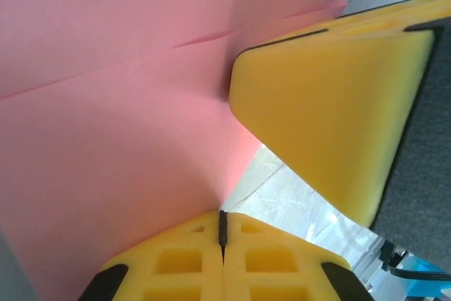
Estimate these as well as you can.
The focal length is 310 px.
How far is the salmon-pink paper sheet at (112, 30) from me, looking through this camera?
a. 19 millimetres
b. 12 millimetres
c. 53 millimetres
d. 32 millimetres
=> c
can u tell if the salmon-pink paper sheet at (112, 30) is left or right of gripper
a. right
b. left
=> b
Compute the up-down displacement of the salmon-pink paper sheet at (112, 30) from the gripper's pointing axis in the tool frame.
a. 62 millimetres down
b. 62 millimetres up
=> b
